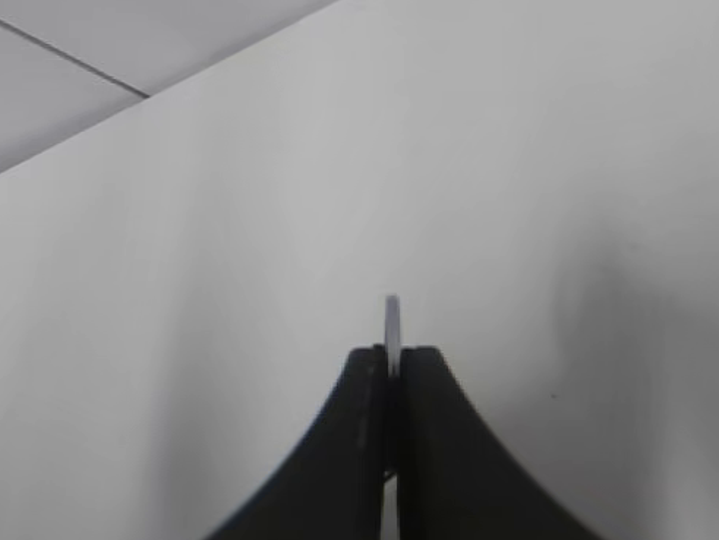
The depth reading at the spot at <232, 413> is 27.4 cm.
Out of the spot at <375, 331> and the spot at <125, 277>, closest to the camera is the spot at <375, 331>.
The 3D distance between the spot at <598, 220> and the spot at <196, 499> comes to 17.7 cm.
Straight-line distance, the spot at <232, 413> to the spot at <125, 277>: 11.2 cm.
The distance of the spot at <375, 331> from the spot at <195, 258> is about 11.4 cm.
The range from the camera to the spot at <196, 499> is 27.4 cm.
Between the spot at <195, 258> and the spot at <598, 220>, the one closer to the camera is the spot at <598, 220>.
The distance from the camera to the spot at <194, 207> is 32.9 cm.
